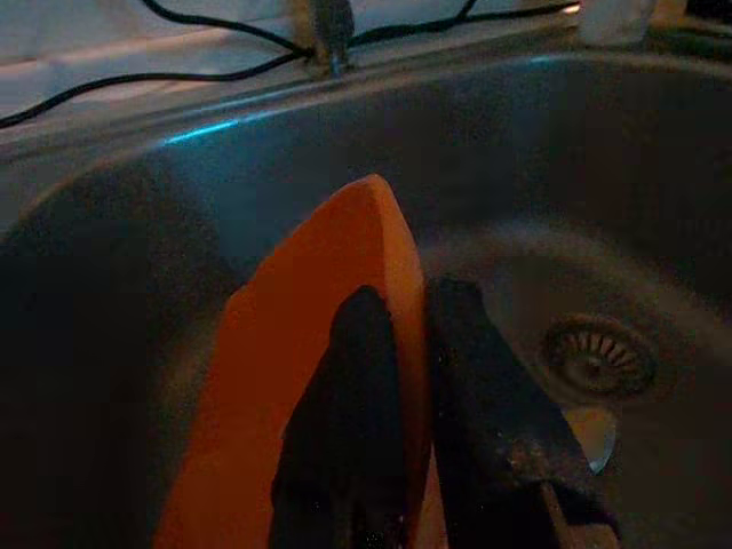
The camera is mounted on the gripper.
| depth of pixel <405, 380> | 8.1 cm. |
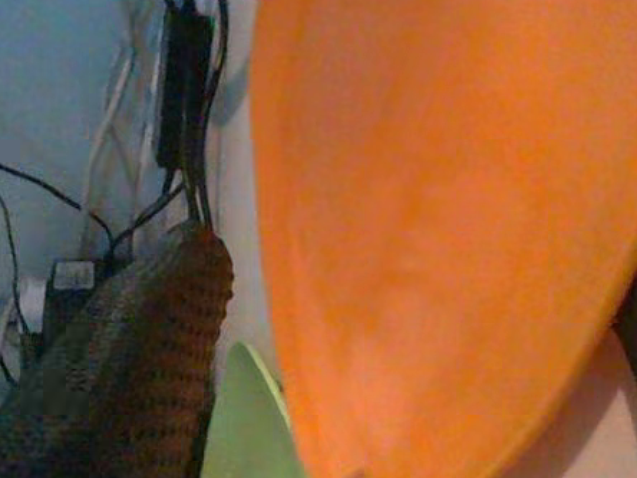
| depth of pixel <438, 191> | 14.7 cm. |
